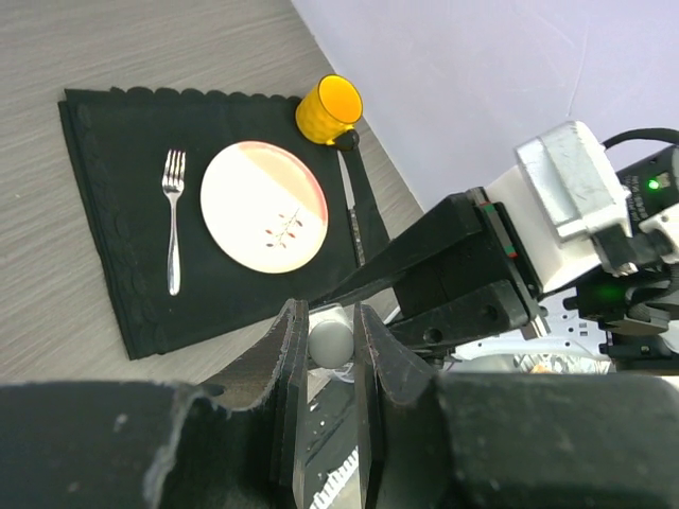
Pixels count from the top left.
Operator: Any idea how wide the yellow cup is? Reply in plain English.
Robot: The yellow cup is roughly 10.4 centimetres across.
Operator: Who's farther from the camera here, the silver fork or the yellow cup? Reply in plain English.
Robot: Comparing how far the silver fork and the yellow cup are from the camera, the farther is the yellow cup.
